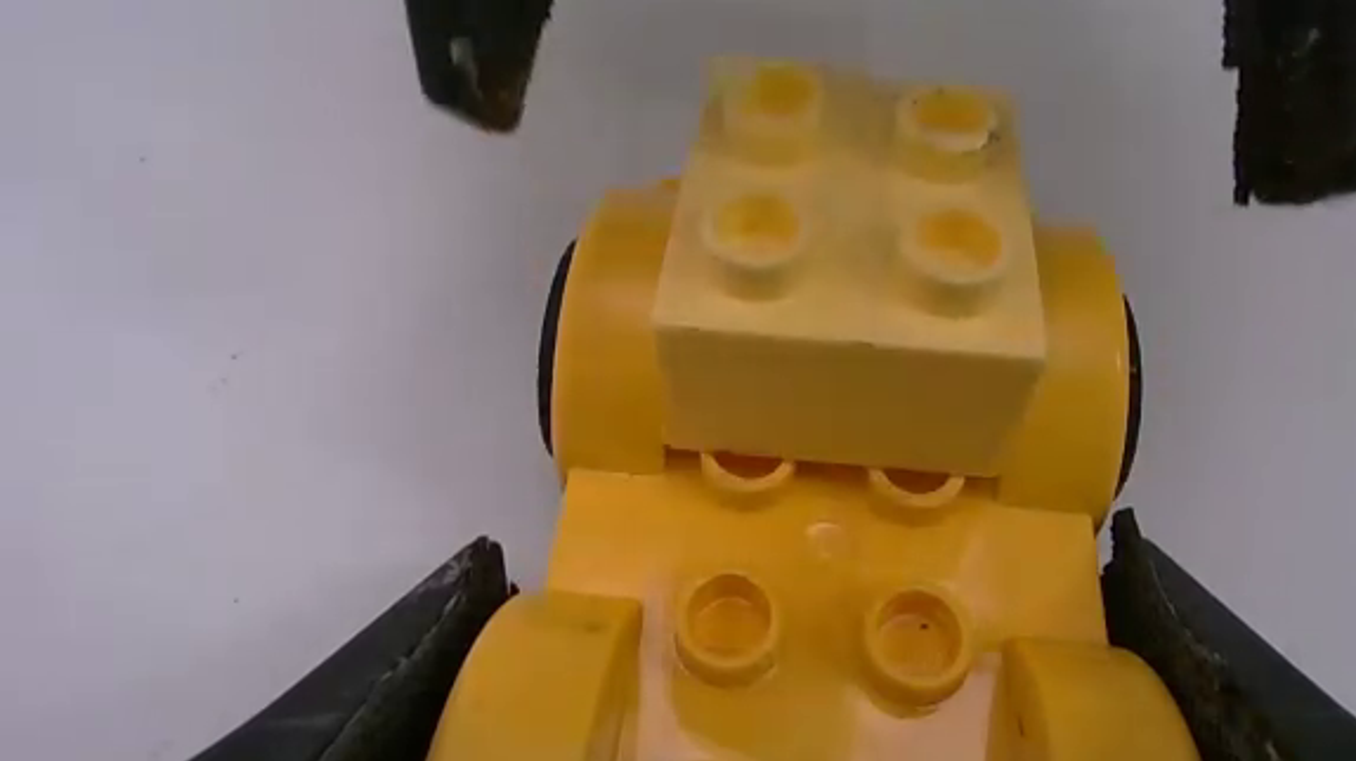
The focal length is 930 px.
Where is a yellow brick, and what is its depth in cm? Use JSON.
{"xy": [846, 315], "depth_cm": 7.1}
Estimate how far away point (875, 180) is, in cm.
8.0
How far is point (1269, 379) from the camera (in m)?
0.122
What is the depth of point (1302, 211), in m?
0.141
